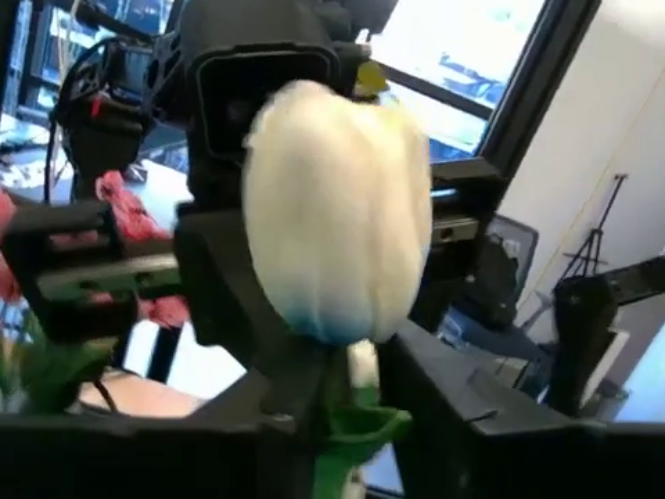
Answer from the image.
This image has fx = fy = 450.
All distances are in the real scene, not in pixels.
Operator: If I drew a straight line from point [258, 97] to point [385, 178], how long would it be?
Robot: 8.6 cm
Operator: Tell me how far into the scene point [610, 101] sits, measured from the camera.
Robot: 285.9 cm
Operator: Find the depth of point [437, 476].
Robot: 6.5 cm
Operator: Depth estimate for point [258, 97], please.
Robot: 15.4 cm
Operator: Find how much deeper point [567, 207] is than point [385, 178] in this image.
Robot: 301.6 cm
